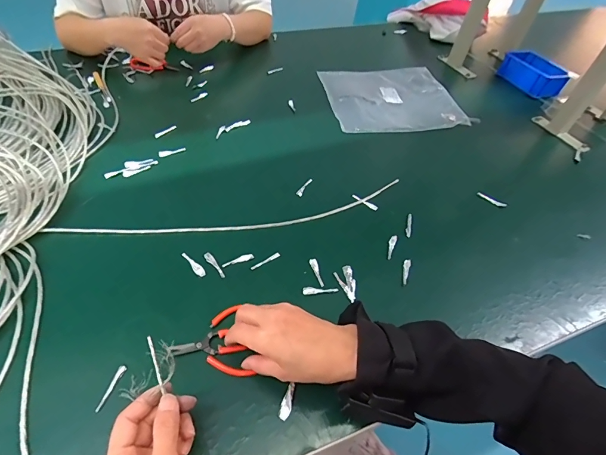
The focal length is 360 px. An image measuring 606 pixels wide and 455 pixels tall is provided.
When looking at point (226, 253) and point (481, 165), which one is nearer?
point (226, 253)

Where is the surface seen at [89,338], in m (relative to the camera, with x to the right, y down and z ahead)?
(-0.242, 0.125, 0.391)

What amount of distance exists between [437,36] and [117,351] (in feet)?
3.801

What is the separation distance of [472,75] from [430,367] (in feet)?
2.803

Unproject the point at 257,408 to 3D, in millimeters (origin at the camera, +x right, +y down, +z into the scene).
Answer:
(-47, 186, 363)

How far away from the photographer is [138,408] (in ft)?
0.999

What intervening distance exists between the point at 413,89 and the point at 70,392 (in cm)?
85.3

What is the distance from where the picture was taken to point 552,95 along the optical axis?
0.852 metres

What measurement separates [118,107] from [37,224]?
337 millimetres

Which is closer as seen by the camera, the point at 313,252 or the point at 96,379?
the point at 96,379

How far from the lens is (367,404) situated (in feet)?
1.131

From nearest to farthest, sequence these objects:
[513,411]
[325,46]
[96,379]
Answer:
[513,411], [96,379], [325,46]

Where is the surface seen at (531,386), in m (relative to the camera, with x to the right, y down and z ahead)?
(0.204, 0.142, 0.328)

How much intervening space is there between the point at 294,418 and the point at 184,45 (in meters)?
0.780

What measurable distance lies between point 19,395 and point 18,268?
6.60 inches

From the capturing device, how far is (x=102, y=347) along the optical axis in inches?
15.21

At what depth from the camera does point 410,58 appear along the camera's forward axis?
109.1 centimetres

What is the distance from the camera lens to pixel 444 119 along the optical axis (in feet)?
2.475

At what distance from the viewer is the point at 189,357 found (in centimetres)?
38.7

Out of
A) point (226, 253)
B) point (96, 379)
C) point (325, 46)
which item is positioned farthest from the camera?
point (325, 46)

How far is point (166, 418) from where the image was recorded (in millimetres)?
296

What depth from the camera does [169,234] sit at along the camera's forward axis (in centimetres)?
50.1

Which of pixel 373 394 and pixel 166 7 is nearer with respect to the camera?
pixel 373 394
